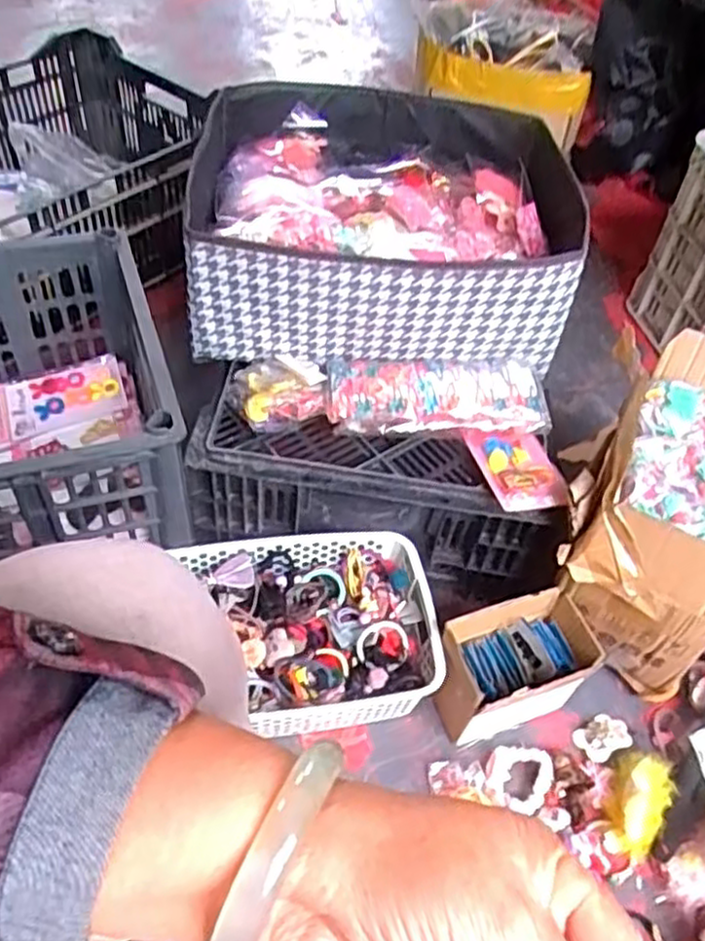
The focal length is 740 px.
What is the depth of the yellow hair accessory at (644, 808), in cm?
72.5
